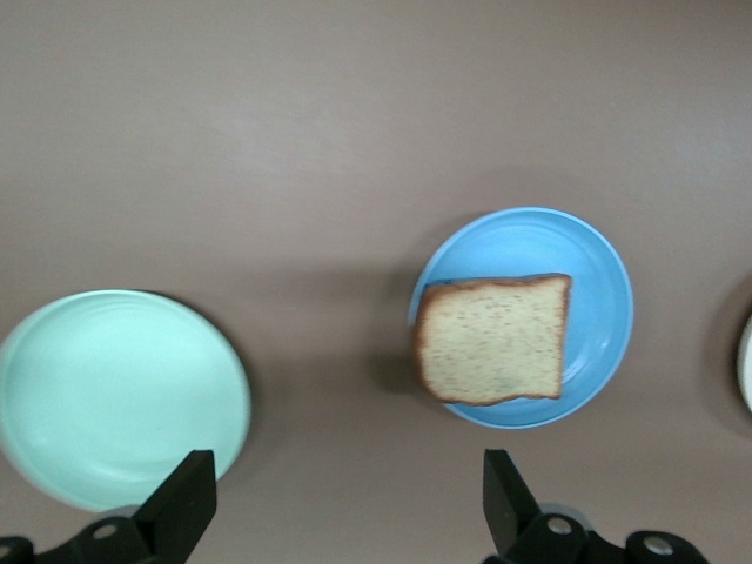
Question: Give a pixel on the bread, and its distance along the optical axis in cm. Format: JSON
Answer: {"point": [494, 338], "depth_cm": 38.9}

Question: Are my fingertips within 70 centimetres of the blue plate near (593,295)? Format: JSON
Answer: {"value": true}

